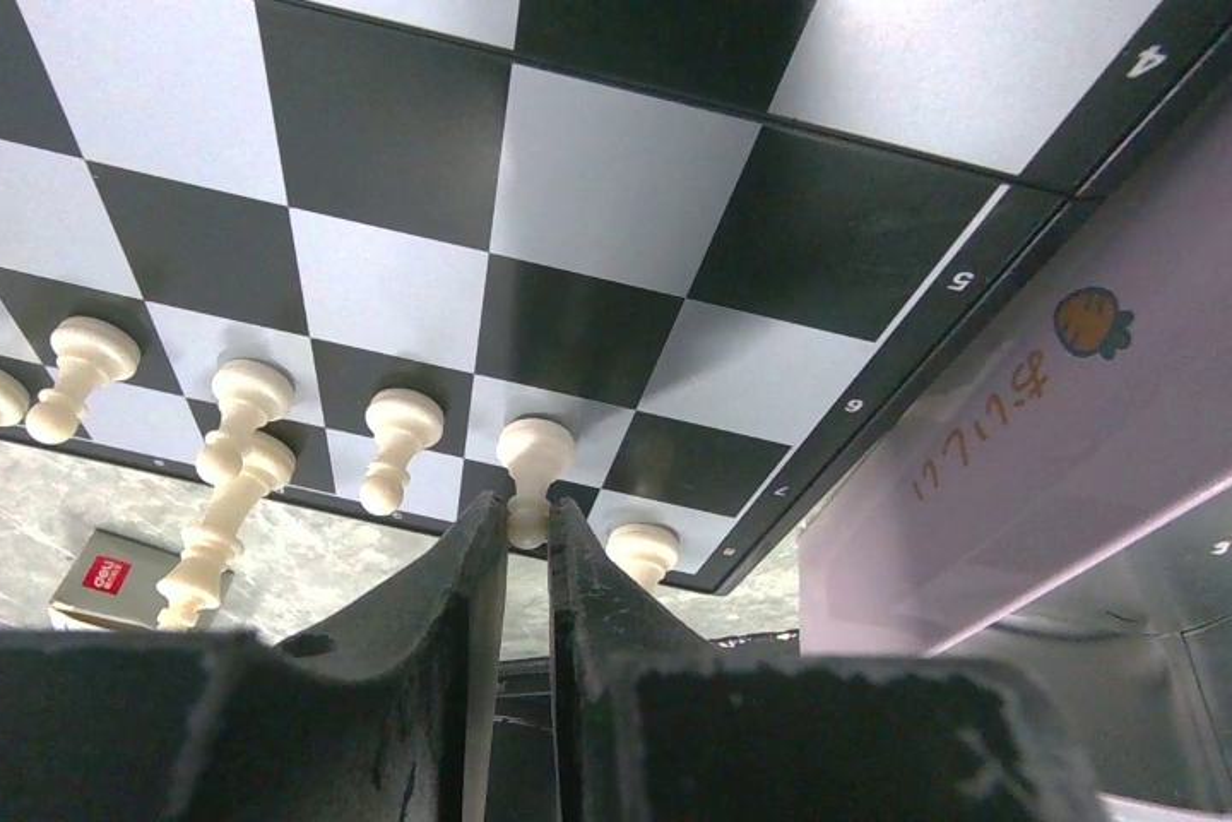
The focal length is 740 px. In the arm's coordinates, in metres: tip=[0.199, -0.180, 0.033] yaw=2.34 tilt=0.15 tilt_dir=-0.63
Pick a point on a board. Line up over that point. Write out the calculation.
Board: at (644, 230)
Spot straight below the gripper: (541, 447)
Error right in the picture ~ 0.016 m
Error up in the picture ~ 0.061 m
Picture right, in the arm's axes = (cos(yaw), sin(yaw)) = (cos(2.34), sin(2.34)) = (-0.696, 0.718)
Picture up, in the arm's axes = (-sin(yaw), cos(yaw)) = (-0.718, -0.696)
Move = error right * picture right + error up * picture up = 0.016 * (-0.696, 0.718) + 0.061 * (-0.718, -0.696) = (-0.055, -0.031) m
New position = tip + move = (0.199, -0.180) + (-0.055, -0.031) = (0.144, -0.211) m
Distance to move = sqrt((-0.055)**2 + (-0.031)**2) = 0.063 m
Lined up to begin with (within 0.02 m)? 0.063 >= 0.02, so no
